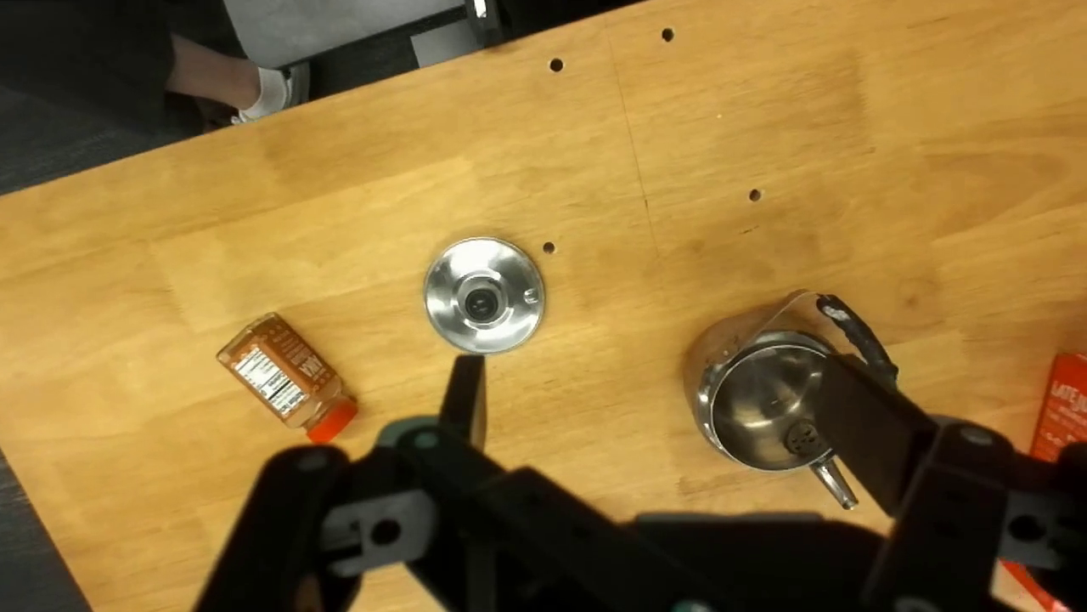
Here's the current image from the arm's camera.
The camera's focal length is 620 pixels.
Pretend the robot grabs the spice bottle and brings it to the silver lid. Does the gripper carry it left or right in the frame?
right
I'm curious, is the spice bottle wider than 10 cm?
no
